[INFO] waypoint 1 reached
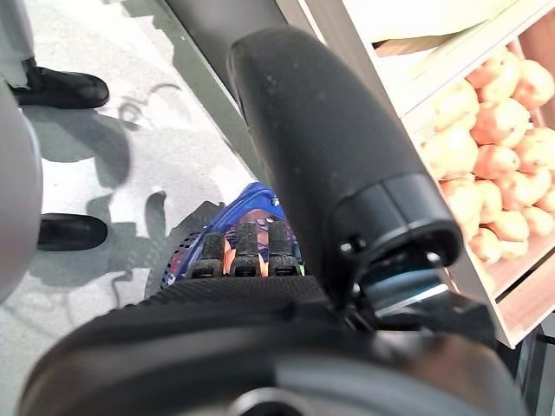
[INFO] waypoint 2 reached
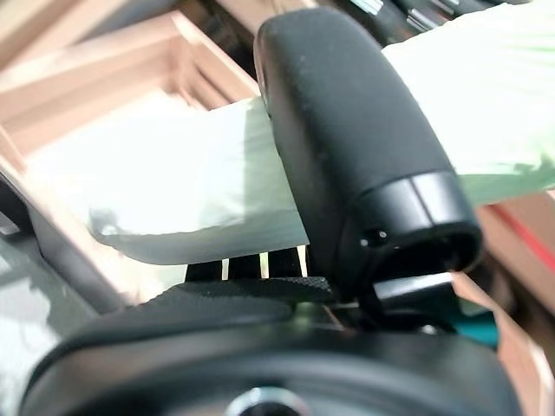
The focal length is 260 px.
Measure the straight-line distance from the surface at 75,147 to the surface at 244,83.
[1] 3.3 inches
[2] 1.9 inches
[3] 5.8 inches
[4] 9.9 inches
[4] 9.9 inches
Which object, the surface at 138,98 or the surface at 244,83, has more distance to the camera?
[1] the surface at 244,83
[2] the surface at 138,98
[2] the surface at 138,98
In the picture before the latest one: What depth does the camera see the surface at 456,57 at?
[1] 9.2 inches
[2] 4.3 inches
[1] 9.2 inches
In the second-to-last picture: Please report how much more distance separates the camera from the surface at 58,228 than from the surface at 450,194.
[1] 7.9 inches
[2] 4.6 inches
[1] 7.9 inches
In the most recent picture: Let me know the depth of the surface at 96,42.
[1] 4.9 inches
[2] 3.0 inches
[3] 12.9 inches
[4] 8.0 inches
[3] 12.9 inches
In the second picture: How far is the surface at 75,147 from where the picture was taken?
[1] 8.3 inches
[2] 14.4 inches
[2] 14.4 inches
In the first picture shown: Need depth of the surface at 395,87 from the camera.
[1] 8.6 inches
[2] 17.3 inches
[1] 8.6 inches
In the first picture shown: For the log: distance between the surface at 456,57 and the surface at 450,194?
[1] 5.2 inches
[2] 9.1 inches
[1] 5.2 inches
